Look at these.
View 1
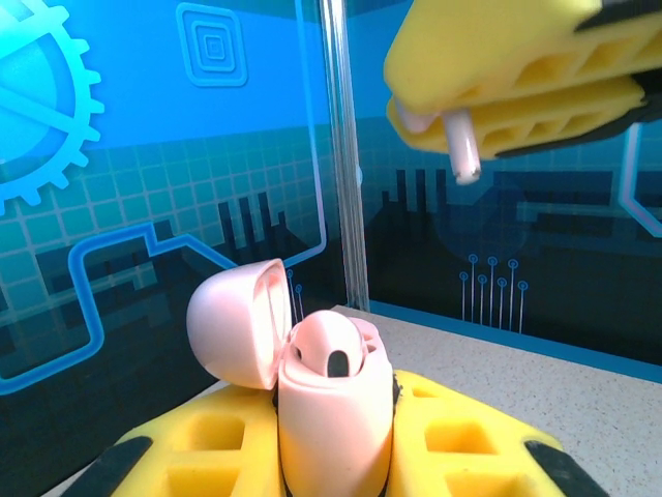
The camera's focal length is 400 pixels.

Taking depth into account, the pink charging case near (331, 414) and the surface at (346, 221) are 84.8 centimetres apart.
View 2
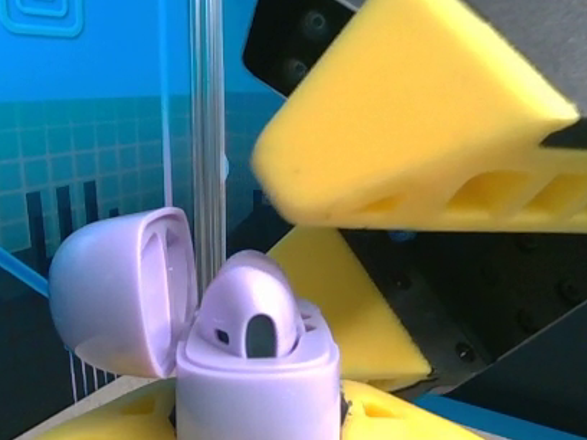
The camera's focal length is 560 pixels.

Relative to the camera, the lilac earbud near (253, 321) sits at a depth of 6.4 centimetres.
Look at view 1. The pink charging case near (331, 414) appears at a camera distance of 6.3 centimetres.
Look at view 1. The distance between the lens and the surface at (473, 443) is 6.6 centimetres.
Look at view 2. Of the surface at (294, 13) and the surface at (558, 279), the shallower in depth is the surface at (558, 279).
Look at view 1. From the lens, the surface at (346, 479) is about 5.8 centimetres away.
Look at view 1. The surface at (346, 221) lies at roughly 90.6 centimetres from the camera.
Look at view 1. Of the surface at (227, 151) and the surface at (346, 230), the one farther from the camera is the surface at (346, 230).
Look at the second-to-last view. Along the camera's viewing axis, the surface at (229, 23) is 64.3 centimetres out.
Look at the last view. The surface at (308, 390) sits 6.1 centimetres from the camera.
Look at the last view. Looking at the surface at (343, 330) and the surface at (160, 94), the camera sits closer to the surface at (343, 330).
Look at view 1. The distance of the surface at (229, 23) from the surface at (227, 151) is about 20.2 centimetres.
